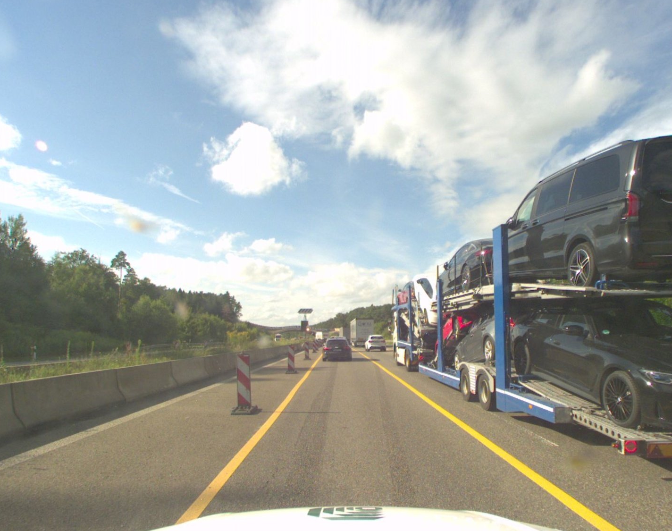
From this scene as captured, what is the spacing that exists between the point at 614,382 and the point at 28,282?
75.9 metres

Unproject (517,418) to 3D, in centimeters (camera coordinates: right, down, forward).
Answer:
(328, 273, 790)

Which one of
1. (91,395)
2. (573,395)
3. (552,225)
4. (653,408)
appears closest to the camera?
(653,408)

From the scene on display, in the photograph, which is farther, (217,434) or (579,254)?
(217,434)

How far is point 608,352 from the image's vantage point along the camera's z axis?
5513 millimetres

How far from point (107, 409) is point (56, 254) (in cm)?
7797

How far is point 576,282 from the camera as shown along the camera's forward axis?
657 cm

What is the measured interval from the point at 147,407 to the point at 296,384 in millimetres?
5401

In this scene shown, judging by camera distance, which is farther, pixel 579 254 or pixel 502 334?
pixel 502 334

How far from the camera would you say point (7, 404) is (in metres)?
7.30

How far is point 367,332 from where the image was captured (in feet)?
205

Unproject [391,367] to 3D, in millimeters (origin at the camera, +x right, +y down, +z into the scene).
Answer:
(2705, 4843, 21316)

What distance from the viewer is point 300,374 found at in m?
18.5

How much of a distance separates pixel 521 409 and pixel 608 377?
1.91m

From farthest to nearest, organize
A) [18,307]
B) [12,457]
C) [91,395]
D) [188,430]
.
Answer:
[18,307], [91,395], [188,430], [12,457]

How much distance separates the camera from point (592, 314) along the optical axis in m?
6.58

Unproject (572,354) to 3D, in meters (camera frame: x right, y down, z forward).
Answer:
(3.31, 1.23, 6.25)

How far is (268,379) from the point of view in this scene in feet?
53.3

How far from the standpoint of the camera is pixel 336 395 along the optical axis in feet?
37.6

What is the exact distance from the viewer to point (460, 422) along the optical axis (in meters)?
7.76

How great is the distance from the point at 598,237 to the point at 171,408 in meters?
8.57

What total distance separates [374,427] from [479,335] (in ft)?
14.8

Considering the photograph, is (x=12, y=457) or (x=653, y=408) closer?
(x=653, y=408)
